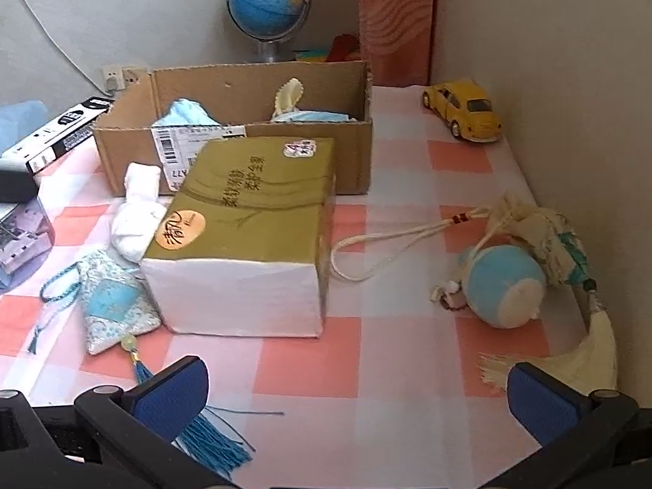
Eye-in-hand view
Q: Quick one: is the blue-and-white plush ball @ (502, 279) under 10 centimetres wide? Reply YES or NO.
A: YES
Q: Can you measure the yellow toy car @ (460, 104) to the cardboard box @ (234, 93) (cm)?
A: 22.3
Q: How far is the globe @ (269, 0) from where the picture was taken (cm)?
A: 98.9
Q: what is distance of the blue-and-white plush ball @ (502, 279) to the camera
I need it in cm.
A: 24.0
